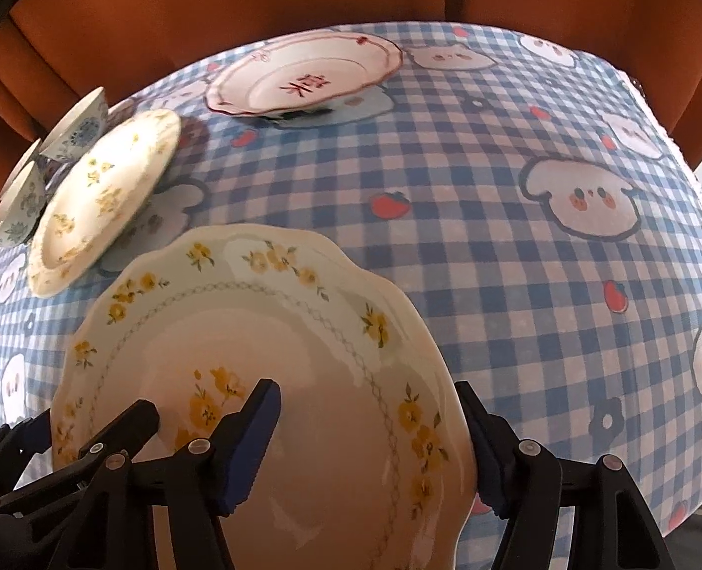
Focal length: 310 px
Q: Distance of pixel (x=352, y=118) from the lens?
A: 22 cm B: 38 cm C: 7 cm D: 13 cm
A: A
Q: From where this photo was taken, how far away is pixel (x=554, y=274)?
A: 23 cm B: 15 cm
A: B
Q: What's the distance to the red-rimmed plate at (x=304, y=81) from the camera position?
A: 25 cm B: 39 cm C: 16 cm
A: A
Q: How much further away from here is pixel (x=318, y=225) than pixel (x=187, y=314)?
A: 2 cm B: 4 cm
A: B
